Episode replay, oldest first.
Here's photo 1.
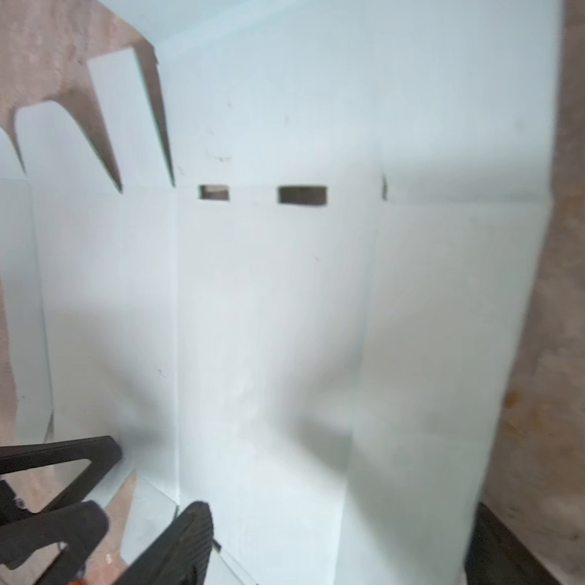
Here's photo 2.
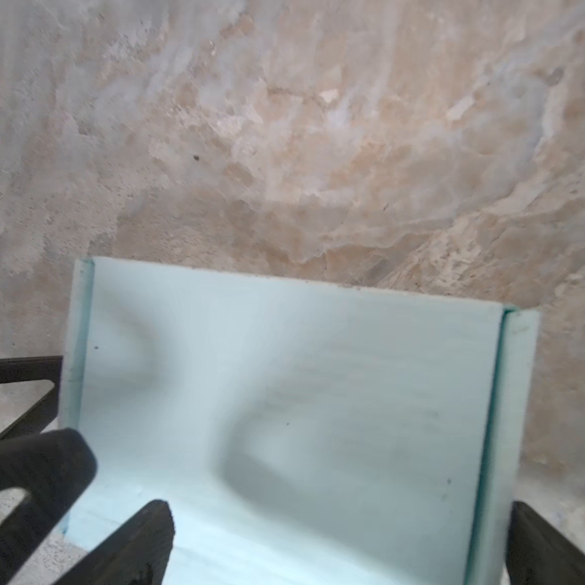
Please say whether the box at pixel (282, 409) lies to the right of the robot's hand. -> no
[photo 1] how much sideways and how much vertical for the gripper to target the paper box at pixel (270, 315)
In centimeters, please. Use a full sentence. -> To center the paper box at pixel (270, 315) on the tool axis, the gripper moves 1.8 cm to the left and 3.8 cm up.
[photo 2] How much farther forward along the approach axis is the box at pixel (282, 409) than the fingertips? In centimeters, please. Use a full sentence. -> The along-axis distance from the fingertips to the box at pixel (282, 409) works out to 2.1 cm.
